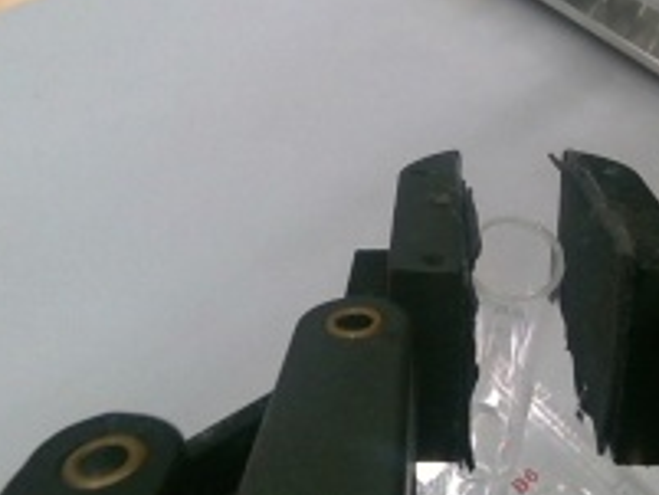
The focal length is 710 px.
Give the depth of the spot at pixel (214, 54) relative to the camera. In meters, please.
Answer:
Around 0.342 meters
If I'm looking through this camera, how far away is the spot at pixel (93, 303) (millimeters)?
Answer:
Around 264 millimeters
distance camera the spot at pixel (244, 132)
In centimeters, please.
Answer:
Around 30.9 centimeters
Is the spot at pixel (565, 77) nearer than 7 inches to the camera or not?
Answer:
No
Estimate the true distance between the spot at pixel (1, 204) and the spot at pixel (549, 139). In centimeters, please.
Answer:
Around 22.0 centimeters
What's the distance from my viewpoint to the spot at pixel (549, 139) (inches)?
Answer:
Around 11.5 inches
